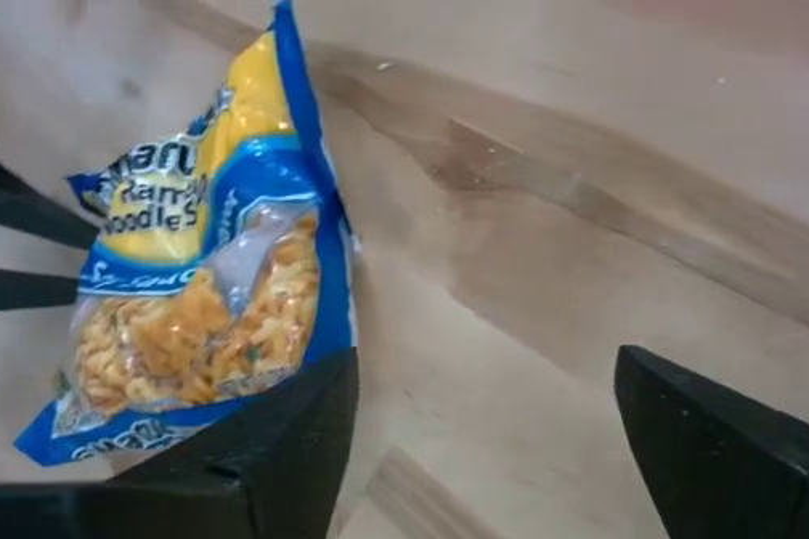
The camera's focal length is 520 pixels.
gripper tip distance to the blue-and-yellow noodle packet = 92 millimeters.
